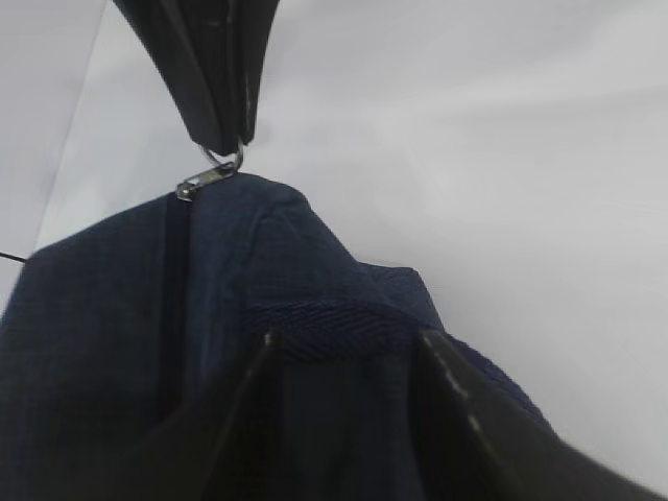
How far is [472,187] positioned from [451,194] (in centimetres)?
1.3

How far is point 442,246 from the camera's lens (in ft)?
0.995

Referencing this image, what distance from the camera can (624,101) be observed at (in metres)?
0.283

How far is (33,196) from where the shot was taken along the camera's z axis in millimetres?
440

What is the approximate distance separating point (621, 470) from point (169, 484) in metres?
0.239

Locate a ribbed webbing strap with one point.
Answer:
[325,338]

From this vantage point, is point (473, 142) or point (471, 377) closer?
point (471, 377)

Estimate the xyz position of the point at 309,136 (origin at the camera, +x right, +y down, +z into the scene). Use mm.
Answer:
(-17, -69, 363)

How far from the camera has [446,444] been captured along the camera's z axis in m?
0.088

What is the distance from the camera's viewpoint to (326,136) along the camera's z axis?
1.174 feet

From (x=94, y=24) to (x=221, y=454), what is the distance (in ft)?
1.726

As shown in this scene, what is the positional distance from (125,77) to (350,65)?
0.703 feet

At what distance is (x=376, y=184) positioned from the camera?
0.332 meters

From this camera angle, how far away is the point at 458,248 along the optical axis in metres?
0.299

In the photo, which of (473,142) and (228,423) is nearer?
(228,423)

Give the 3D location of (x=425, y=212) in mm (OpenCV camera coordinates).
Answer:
(56, -13, 314)

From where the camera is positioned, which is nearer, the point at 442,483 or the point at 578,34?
the point at 442,483

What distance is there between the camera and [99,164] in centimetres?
43.4
